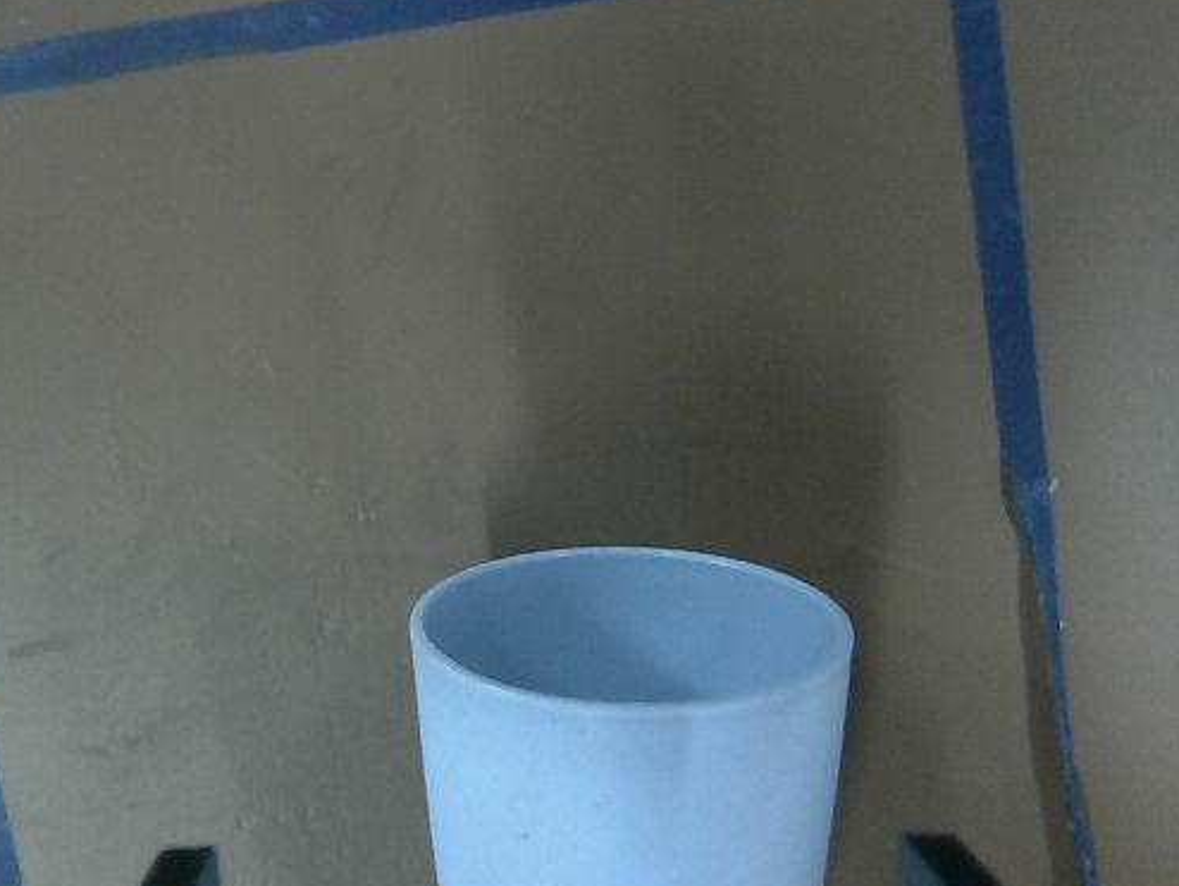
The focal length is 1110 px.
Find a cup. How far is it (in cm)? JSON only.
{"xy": [710, 720], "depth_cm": 16.8}
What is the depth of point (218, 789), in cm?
24.6
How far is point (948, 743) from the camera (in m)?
0.250
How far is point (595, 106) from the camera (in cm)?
22.9
